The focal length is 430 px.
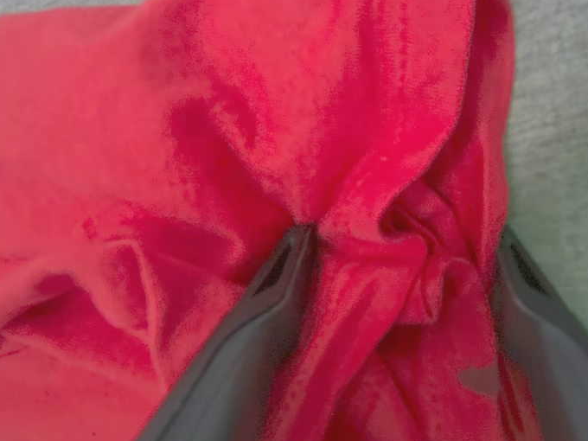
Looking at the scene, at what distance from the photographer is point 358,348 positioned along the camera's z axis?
0.088m

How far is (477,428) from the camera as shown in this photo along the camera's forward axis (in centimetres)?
8.4

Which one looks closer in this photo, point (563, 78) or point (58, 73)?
point (563, 78)

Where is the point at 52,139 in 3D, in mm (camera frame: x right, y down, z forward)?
(-53, -18, 108)

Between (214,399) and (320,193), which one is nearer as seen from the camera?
(214,399)

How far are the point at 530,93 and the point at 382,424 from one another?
0.250ft

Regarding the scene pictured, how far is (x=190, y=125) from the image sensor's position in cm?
9.7

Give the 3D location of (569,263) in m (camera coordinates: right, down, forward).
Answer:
(0.053, 0.009, 0.074)

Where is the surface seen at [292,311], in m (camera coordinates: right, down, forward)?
(0.000, 0.018, 0.087)

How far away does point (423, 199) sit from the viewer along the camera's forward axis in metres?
0.084

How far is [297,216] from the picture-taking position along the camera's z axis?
0.323 feet

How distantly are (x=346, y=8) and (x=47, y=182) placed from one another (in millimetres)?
79

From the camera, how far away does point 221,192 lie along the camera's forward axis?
98mm

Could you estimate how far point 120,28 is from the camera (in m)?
0.100

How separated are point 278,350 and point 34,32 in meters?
0.098

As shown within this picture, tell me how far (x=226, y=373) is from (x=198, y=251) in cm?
3.5

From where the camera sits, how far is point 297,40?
0.088m

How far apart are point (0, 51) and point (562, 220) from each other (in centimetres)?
13.9

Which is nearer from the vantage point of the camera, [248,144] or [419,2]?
[419,2]

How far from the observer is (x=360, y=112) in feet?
0.283

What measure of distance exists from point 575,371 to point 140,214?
0.302ft
